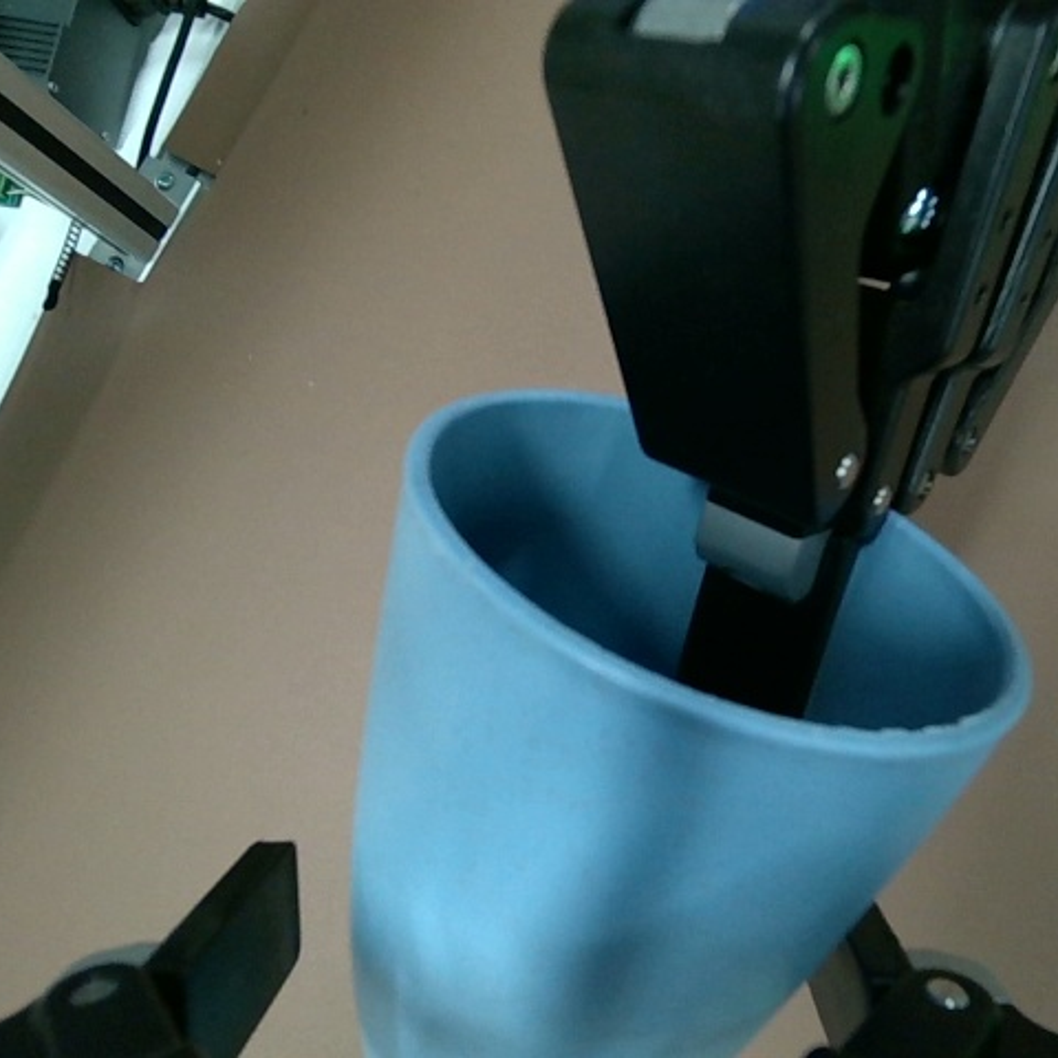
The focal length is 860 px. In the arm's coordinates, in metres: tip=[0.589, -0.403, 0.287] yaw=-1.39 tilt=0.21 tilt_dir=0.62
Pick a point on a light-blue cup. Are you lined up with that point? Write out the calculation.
Light-blue cup: at (611, 858)
Going straight down, the gripper lands at: (552, 861)
Offset right in the picture ≈ 0.016 m
Offset up in the picture ≈ 0.014 m
Picture right, in the arm's axes = (cos(yaw), sin(yaw)) = (cos(-1.39), sin(-1.39)) = (0.180, -0.984)
Picture up, in the arm's axes = (-sin(yaw), cos(yaw)) = (0.984, 0.180)
Move = offset right × picture right + offset up × picture up = 0.016 × (0.180, -0.984) + 0.014 × (0.984, 0.180) = (0.017, -0.013) m
Goal = tip + move = (0.589, -0.403) + (0.017, -0.013) = (0.606, -0.416) m
Length of the move = √(0.017² + (-0.013)²) = 0.021 m
Lined up (within 0.02 m)? 0.021 ≥ 0.02, so no
